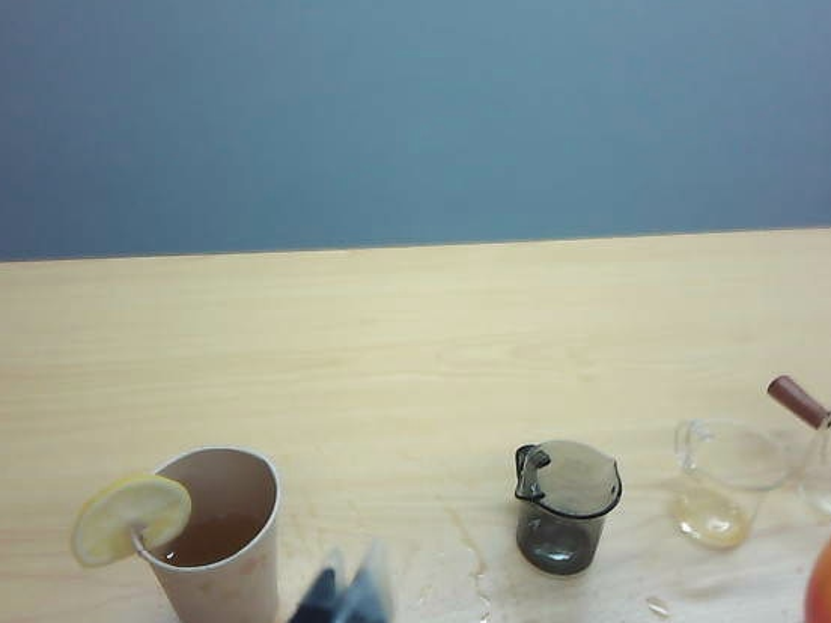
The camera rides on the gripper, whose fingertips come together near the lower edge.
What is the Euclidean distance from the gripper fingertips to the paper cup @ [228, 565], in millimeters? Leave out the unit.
249
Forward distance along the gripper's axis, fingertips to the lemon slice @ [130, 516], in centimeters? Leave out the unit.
17.6
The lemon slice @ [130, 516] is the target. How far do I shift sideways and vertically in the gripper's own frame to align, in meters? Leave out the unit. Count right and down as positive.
(-0.125, 0.160)
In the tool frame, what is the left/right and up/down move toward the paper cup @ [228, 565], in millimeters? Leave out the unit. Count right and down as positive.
(-77, 175)
